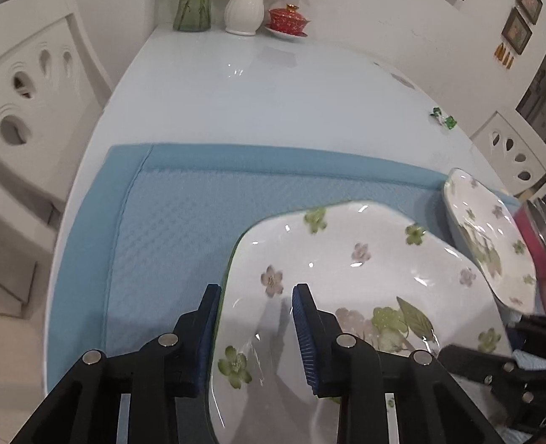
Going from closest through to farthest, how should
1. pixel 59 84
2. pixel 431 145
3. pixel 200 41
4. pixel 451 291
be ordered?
1. pixel 451 291
2. pixel 59 84
3. pixel 431 145
4. pixel 200 41

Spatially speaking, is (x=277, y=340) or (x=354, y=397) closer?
(x=354, y=397)

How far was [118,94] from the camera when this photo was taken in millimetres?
247

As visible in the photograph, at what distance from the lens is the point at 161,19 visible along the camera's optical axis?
1.450 feet

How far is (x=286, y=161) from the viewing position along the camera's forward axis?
0.701 feet

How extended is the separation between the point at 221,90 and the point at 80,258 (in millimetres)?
254

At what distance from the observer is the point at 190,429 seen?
0.089 metres

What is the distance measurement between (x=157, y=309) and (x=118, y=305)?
0.074ft

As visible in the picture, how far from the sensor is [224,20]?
471mm

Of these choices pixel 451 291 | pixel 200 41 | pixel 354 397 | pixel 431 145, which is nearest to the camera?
pixel 354 397

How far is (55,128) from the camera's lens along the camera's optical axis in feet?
0.697

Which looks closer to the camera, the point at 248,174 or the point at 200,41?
the point at 248,174

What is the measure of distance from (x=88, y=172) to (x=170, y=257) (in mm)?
115

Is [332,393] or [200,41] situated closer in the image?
[332,393]

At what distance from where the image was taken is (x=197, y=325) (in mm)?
84

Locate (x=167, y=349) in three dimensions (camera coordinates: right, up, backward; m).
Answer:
(-0.032, -0.040, -0.068)

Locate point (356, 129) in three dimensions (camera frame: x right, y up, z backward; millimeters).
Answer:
(108, 119, -306)

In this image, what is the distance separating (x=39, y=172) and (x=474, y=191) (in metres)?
0.511

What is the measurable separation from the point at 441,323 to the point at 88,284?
22.6 centimetres

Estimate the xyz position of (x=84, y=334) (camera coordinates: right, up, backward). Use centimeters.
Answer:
(-9.9, -6.0, -10.0)

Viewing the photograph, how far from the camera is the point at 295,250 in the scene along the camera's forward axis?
0.143 metres

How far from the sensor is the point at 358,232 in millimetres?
162

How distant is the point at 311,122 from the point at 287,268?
20.7cm
